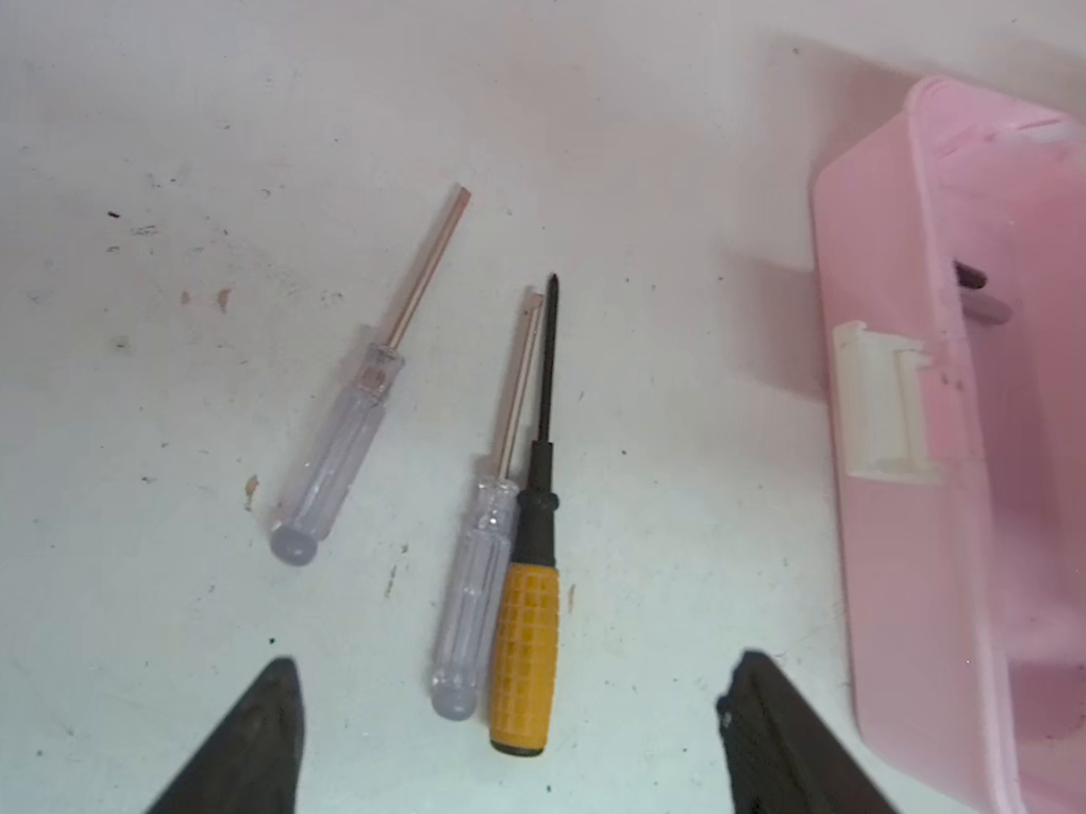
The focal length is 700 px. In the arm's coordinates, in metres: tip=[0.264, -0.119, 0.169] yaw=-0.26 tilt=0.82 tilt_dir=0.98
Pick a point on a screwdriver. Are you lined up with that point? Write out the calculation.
Screwdriver: pixel (319, 486)
Where the gripper would land, going straight down: (346, 604)
Offset right in the picture ≈ -0.012 m
Offset up in the picture ≈ 0.037 m
Picture right, in the arm's axes = (cos(yaw), sin(yaw)) = (cos(-0.26), sin(-0.26)) = (0.966, -0.257)
Picture up, in the arm's axes = (-sin(yaw), cos(yaw)) = (0.257, 0.966)
Move = offset right × picture right + offset up × picture up = -0.012 × (0.966, -0.257) + 0.037 × (0.257, 0.966) = (-0.002, 0.039) m
New position = tip + move = (0.264, -0.119) + (-0.002, 0.039) = (0.262, -0.080) m
Distance to move = √((-0.002)² + 0.039²) = 0.039 m
Lined up (within 0.02 m)? 0.039 ≥ 0.02, so no
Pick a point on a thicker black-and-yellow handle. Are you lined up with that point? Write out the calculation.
Thicker black-and-yellow handle: pixel (528, 617)
Where the gripper would land, going straight down: (346, 604)
Offset right in the picture ≈ 0.059 m
Offset up in the picture ≈ -0.003 m
Picture right, in the arm's axes = (cos(yaw), sin(yaw)) = (cos(-0.26), sin(-0.26)) = (0.966, -0.257)
Picture up, in the arm's axes = (-sin(yaw), cos(yaw)) = (0.257, 0.966)
Move = offset right × picture right + offset up × picture up = 0.059 × (0.966, -0.257) + (-0.003) × (0.257, 0.966) = (0.056, -0.018) m
New position = tip + move = (0.264, -0.119) + (0.056, -0.018) = (0.320, -0.137) m
Distance to move = √(0.056² + (-0.018)²) = 0.059 m
Lined up (within 0.02 m)? 0.059 ≥ 0.02, so no
